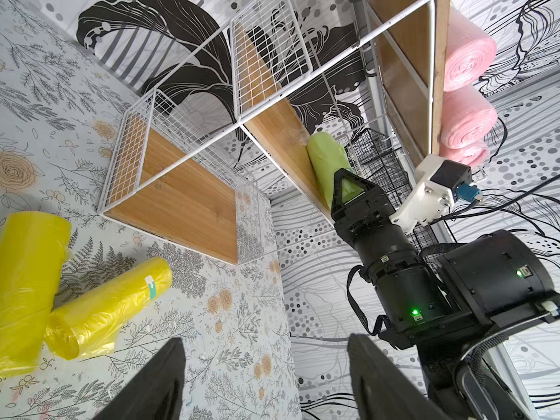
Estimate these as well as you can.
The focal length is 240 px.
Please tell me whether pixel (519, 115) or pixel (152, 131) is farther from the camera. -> pixel (519, 115)
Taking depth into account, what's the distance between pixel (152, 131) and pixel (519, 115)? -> 0.887 meters
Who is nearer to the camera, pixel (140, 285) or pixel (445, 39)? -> pixel (445, 39)
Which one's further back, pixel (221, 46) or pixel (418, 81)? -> pixel (221, 46)
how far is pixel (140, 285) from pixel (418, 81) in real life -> 0.379 meters
